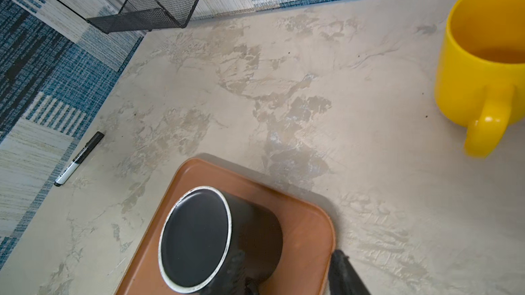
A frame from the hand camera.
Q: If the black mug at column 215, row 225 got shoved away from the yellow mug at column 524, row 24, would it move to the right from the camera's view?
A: No
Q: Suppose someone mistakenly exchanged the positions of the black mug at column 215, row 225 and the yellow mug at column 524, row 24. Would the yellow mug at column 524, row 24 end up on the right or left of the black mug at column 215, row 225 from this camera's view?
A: Left
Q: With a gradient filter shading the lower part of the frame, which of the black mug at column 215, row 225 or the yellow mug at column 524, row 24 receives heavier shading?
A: The black mug
